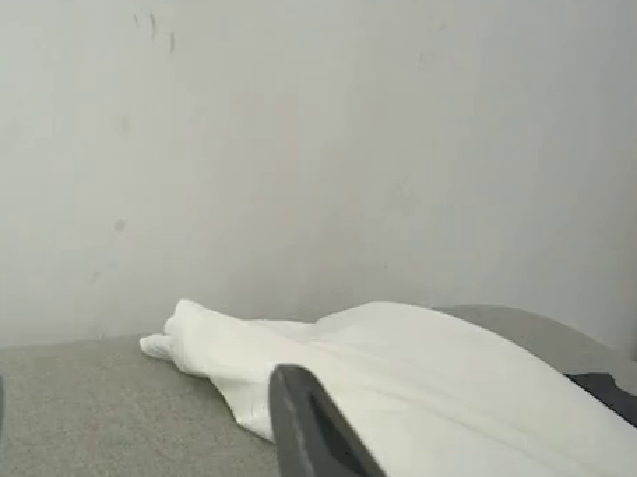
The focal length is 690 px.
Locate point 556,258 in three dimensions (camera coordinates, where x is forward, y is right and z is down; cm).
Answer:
(91.3, 27.7, 2.7)

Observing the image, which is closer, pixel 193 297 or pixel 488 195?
pixel 193 297

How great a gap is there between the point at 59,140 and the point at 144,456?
10.66 inches

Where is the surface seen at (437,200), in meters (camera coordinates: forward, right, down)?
(0.745, 0.114, -0.037)

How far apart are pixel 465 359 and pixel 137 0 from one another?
325mm

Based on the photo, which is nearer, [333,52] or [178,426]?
[178,426]

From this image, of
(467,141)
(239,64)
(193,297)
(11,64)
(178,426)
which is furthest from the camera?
(467,141)

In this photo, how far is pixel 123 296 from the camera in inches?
23.10

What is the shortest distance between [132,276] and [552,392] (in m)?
0.341

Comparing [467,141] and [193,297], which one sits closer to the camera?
[193,297]

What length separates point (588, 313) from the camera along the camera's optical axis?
3.349 feet

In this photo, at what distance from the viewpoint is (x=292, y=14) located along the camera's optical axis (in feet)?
1.830

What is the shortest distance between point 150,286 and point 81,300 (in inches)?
2.48

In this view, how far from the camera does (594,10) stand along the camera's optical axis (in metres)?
0.745

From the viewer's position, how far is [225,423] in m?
0.378

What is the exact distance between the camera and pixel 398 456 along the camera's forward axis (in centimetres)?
34.4

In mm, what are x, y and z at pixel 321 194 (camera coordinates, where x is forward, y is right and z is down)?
(656, 0, -40)

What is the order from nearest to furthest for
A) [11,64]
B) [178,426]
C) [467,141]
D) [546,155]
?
[178,426]
[11,64]
[467,141]
[546,155]

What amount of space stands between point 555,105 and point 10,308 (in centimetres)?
57.6

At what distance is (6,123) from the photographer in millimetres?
470

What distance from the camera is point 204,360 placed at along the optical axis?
1.271 feet

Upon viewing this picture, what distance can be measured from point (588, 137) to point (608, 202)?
11.7 cm

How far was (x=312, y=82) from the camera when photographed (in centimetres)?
59.6
